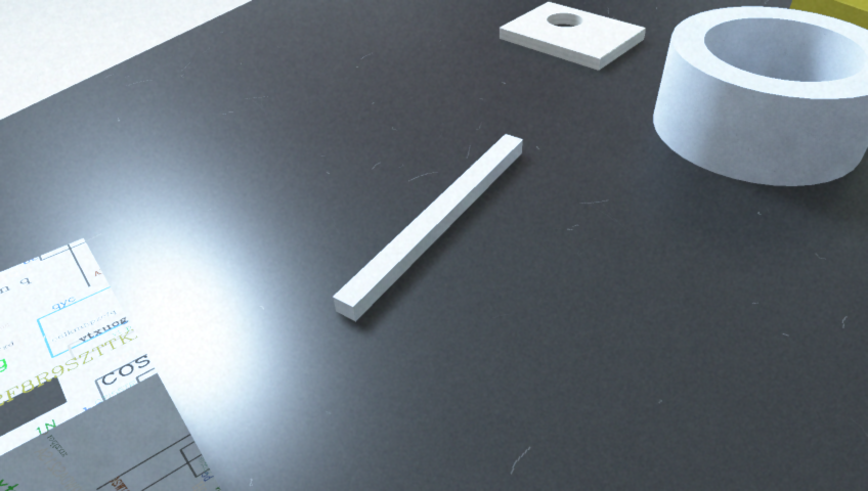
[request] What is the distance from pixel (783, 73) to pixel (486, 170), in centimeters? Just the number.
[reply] 19.2
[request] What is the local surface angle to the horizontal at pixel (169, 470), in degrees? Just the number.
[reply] 90
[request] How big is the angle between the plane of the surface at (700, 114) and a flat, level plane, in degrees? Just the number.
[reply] 90
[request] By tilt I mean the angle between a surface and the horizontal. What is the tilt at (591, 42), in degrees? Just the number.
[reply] 0
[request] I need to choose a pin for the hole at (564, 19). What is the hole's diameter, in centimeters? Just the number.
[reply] 2.6
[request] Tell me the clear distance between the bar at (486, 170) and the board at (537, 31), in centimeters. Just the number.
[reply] 11.3
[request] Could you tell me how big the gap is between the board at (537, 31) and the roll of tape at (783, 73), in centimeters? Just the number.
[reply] 5.1
